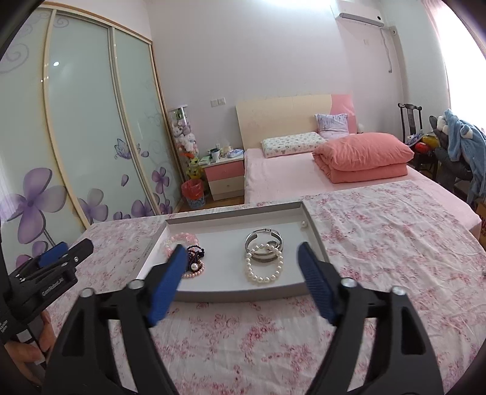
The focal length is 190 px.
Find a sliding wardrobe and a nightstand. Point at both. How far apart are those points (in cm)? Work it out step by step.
Sliding wardrobe: pixel (87, 148), depth ~ 90.7 cm
Nightstand: pixel (225, 176), depth ~ 208.0 cm
Gap across the image ~ 86.1 cm
Depth gap = 208.0 - 90.7 = 117.3 cm
Distance = sqrt(gap across the image**2 + depth gap**2) = sqrt(86.1**2 + 117.3**2) = 145.5 cm
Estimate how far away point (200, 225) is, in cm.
42.1
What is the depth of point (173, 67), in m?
1.822
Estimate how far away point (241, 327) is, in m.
0.203
